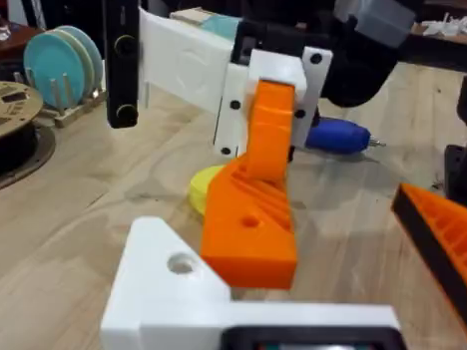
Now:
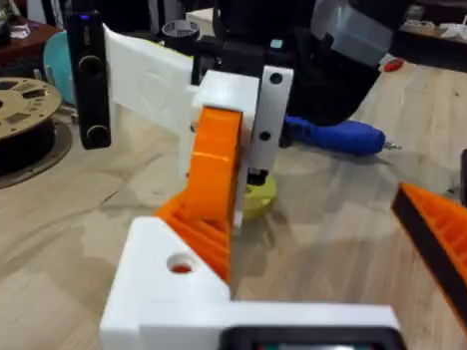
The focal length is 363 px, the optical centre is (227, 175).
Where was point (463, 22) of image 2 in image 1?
[444, 19]
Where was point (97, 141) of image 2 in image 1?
moved
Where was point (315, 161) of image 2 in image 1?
[303, 160]
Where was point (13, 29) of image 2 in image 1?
out of view
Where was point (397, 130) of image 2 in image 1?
[382, 127]
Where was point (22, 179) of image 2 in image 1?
[4, 185]
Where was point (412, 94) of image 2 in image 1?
[396, 91]
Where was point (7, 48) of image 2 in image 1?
out of view
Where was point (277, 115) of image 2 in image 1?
moved
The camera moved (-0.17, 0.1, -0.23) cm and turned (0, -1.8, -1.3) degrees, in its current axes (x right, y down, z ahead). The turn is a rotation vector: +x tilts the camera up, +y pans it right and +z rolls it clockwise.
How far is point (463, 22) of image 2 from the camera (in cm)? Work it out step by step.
Match in image 1: (444, 19)
Lens distortion: small
Without the rotation = (444, 19) rotated by (0, 1.8, 1.3) degrees = (463, 21)
Parallax in y = 21 - 22 = -1 px, too small to triangulate
Depth by eye ~ 150.7 cm
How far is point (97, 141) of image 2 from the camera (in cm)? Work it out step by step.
Match in image 1: it moved, so can't triangulate
Depth by eye ~ 34.0 cm
